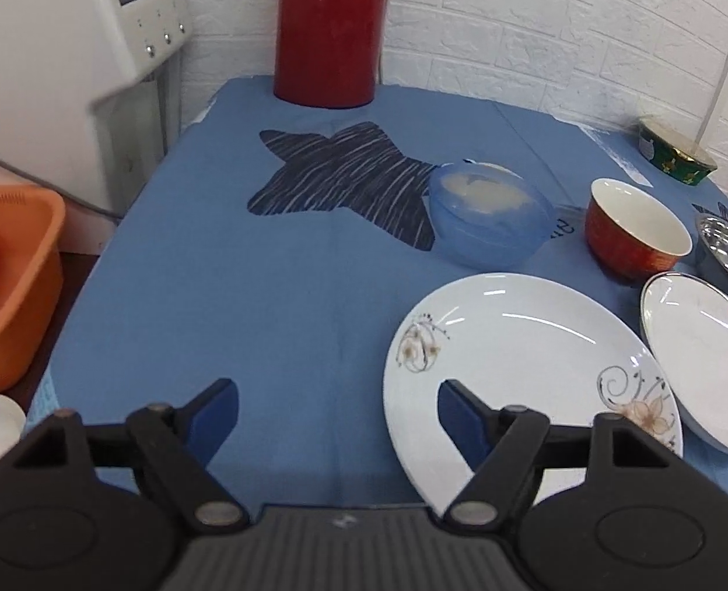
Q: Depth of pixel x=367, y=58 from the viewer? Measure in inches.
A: About 19.7 inches
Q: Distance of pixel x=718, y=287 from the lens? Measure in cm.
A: About 32.8 centimeters
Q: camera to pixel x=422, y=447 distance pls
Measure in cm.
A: About 19.5 centimeters
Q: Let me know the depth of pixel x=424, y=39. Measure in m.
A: About 0.566 meters
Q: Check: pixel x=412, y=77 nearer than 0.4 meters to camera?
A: No
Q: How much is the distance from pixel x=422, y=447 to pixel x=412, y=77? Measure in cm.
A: About 58.1 centimeters
